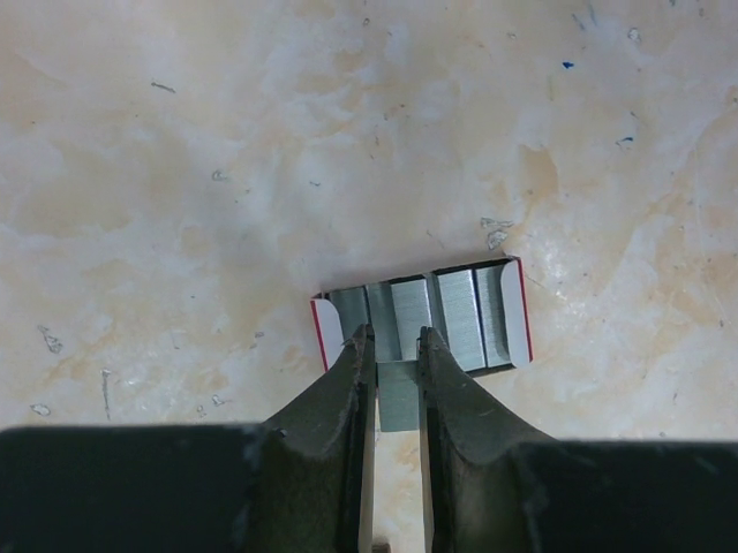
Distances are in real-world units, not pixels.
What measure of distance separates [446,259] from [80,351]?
0.422 feet

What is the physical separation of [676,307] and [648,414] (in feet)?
0.148

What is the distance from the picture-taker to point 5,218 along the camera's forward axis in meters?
0.163

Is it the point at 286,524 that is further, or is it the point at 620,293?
the point at 620,293

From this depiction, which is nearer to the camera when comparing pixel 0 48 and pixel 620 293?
pixel 0 48

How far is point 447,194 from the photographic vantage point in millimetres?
171

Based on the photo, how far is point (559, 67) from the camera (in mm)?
165

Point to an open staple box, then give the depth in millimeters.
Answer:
[521,310], 172 millimeters

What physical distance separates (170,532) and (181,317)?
0.151 meters

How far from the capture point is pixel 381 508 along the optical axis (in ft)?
0.632

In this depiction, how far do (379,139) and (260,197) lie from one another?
0.144ft

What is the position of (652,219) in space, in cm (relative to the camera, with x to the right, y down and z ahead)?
(10.5, -2.1, 17.8)

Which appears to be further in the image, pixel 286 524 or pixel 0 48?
pixel 0 48

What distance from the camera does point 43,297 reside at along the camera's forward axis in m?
0.168

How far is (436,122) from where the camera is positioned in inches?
6.53

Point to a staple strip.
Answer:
[399, 399]

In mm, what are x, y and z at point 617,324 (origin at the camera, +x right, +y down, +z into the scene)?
(95, 18, 185)

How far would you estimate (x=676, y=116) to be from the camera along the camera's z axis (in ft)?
0.561

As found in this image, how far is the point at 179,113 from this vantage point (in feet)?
0.525
